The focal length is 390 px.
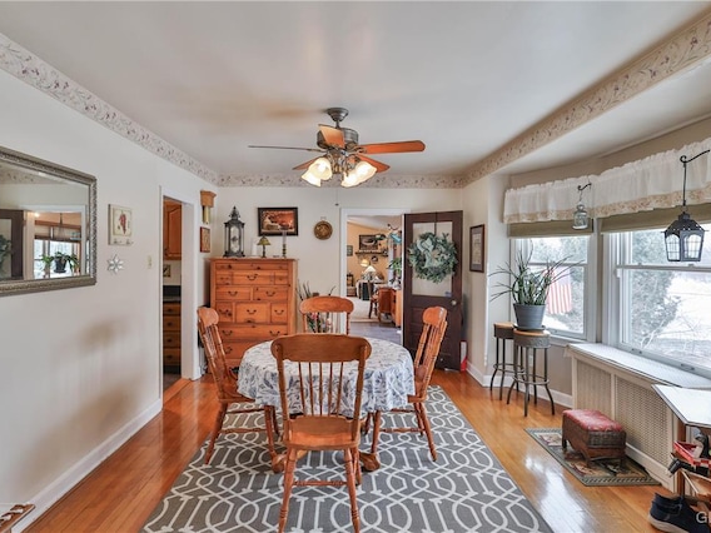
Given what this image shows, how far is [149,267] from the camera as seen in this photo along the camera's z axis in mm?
3355

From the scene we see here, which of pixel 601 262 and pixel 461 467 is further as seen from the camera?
pixel 601 262

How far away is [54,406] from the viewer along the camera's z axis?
222 cm

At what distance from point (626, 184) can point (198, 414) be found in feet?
13.1

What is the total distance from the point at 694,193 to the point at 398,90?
1.94 metres

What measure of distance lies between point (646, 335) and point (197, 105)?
3762 mm

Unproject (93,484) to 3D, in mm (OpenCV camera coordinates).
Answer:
(-1626, 1353, 2366)

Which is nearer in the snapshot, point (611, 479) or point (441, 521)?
point (441, 521)

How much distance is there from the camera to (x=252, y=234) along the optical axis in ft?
16.9

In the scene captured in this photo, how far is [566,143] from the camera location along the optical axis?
3101 millimetres

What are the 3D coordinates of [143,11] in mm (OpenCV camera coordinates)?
(-928, -1111, 1676)

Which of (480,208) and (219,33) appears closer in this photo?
(219,33)

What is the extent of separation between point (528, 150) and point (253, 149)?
8.38ft

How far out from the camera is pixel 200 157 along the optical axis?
417 cm

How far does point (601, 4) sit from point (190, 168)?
3780 millimetres

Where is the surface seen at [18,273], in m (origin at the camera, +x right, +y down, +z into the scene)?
(-1.74, 0.04, 1.95)

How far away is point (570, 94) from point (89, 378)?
3.67 metres

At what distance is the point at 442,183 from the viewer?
17.2 feet

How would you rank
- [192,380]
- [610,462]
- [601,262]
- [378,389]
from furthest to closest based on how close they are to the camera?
[192,380]
[601,262]
[610,462]
[378,389]

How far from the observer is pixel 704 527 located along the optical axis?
6.55 ft

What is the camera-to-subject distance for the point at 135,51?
6.55ft

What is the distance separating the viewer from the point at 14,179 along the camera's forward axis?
6.37 ft

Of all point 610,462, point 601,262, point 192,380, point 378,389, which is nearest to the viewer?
point 378,389
